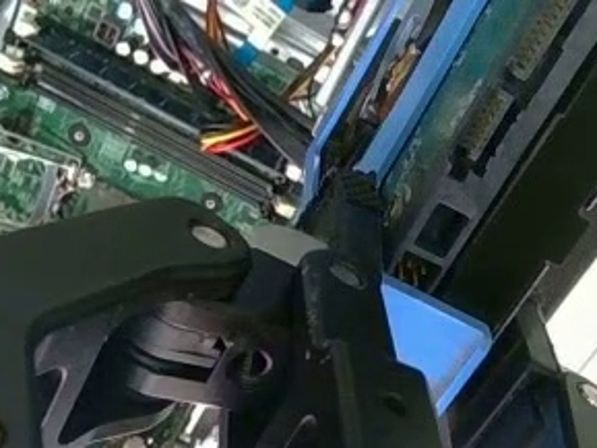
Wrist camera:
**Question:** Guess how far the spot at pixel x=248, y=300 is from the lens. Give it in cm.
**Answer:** 11.7 cm

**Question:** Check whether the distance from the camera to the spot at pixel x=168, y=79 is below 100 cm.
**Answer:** Yep

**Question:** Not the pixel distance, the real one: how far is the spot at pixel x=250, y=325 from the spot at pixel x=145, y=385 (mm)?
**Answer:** 17 mm

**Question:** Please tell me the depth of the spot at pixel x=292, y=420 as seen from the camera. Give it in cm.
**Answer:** 9.7 cm

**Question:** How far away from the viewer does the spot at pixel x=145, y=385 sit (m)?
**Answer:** 0.106 m

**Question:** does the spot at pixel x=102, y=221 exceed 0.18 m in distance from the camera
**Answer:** Nope

